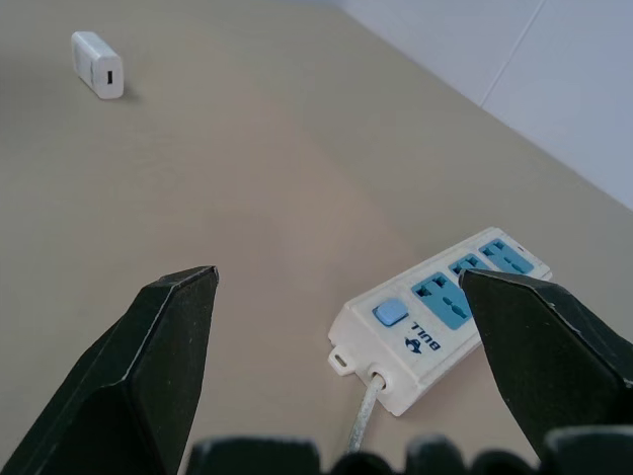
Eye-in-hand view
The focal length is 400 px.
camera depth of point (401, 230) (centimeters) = 37
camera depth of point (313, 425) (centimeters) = 20
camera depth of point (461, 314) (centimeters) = 24
